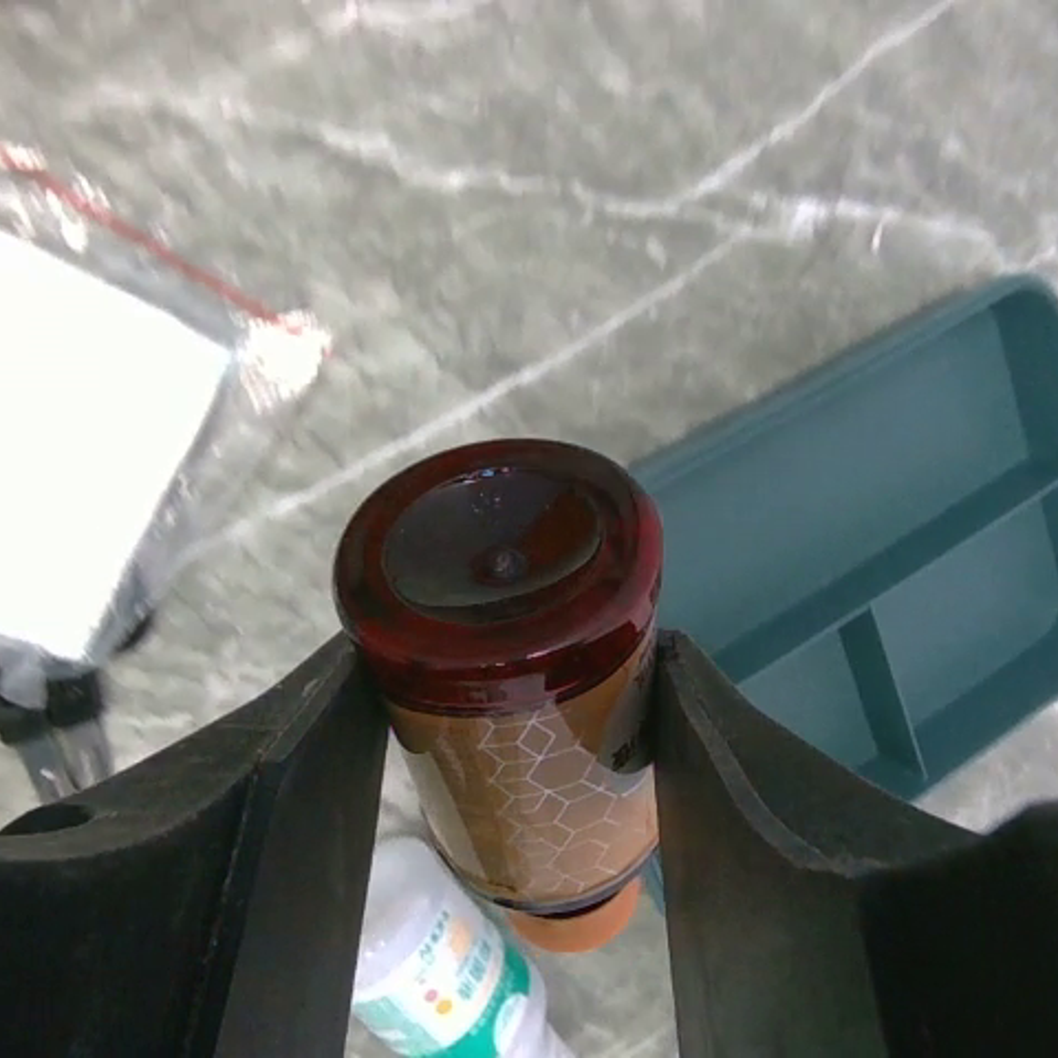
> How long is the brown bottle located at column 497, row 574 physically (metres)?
The estimate for the length of the brown bottle located at column 497, row 574 is 0.073 m.
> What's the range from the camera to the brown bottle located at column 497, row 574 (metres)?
The brown bottle located at column 497, row 574 sits 0.124 m from the camera.
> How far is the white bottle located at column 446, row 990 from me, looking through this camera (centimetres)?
The distance between the lens and the white bottle located at column 446, row 990 is 25.9 cm.
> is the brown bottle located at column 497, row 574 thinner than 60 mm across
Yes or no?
yes
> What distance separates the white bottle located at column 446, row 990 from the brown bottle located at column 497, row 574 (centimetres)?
Straight-line distance, the white bottle located at column 446, row 990 to the brown bottle located at column 497, row 574: 18.2 cm.
